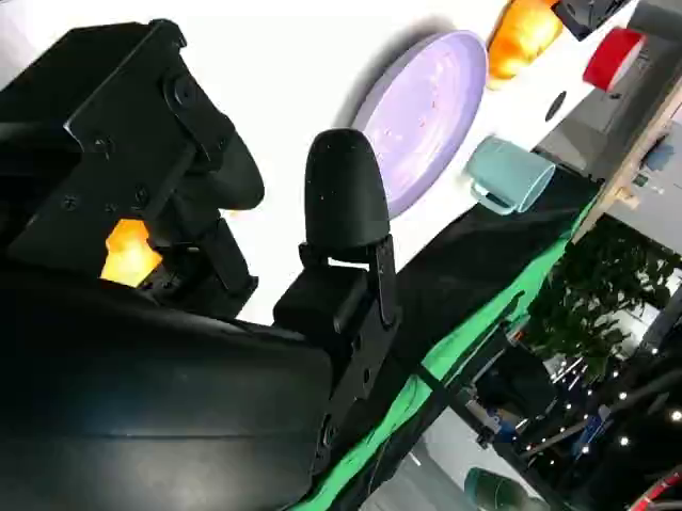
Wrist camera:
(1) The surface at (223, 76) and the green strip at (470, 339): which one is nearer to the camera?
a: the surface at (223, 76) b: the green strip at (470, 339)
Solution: a: the surface at (223, 76)
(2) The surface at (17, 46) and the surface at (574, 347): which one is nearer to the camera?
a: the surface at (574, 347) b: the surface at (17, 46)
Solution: b: the surface at (17, 46)
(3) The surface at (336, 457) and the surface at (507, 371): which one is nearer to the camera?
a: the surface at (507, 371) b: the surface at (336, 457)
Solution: b: the surface at (336, 457)
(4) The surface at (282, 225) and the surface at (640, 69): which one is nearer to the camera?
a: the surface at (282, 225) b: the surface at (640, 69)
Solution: a: the surface at (282, 225)
